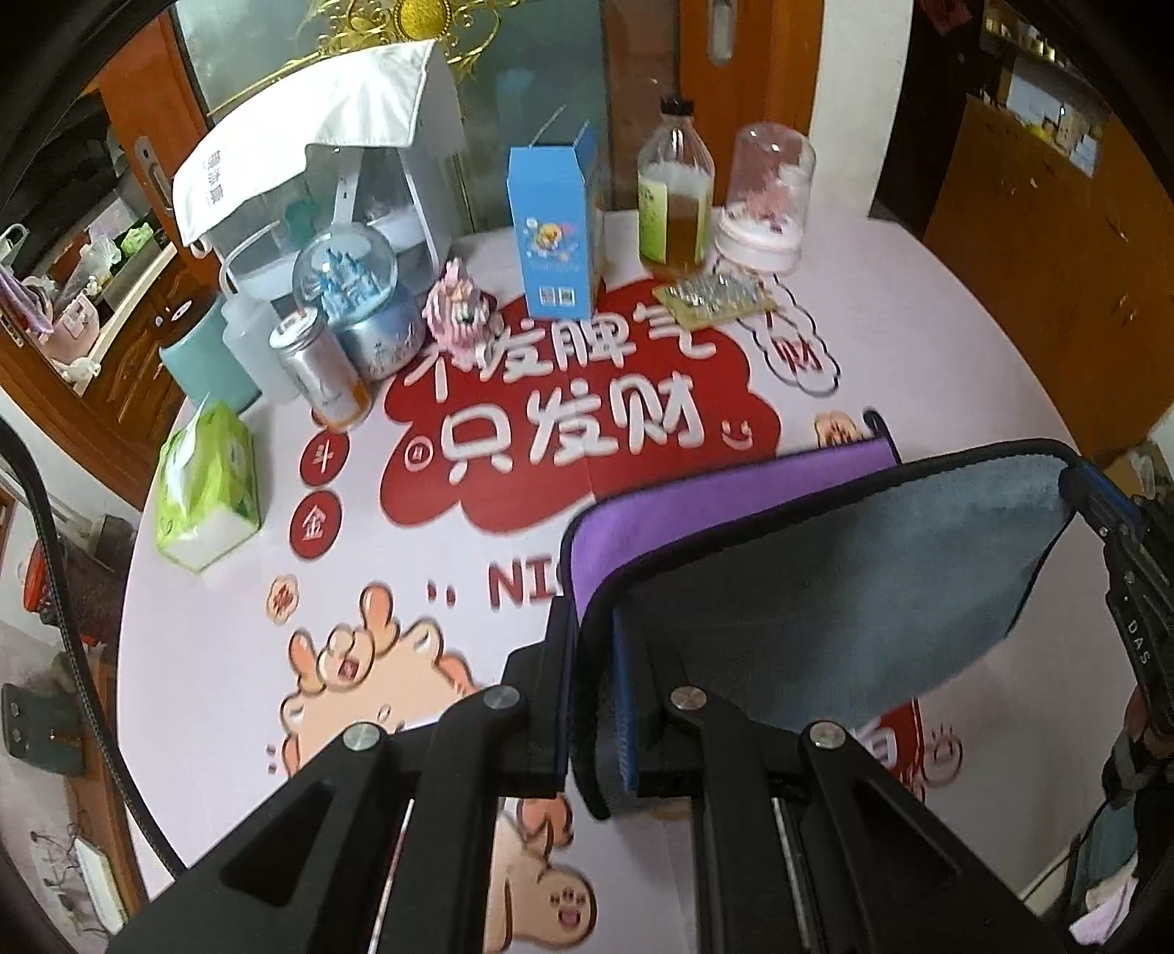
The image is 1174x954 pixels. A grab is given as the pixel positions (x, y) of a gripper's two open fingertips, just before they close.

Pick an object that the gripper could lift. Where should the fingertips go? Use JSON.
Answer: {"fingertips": [[421, 302], [499, 302]]}

